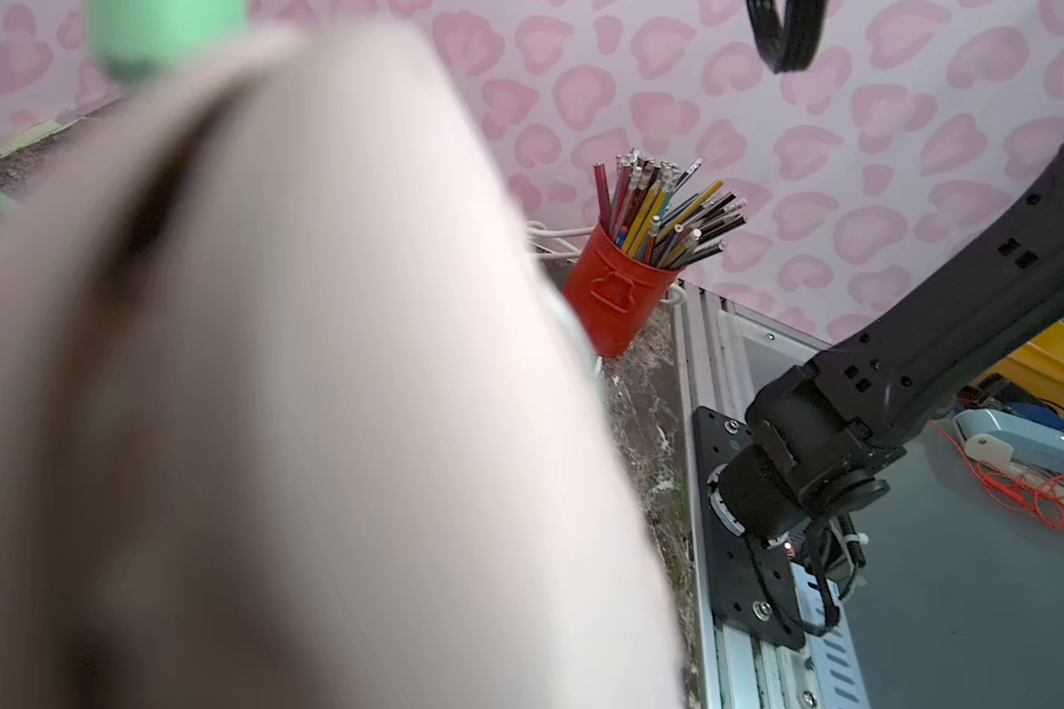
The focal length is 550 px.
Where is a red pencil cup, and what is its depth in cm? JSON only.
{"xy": [613, 292], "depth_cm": 53.4}
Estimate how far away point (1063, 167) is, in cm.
30.6
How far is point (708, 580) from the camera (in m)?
0.428
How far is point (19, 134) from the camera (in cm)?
55.7
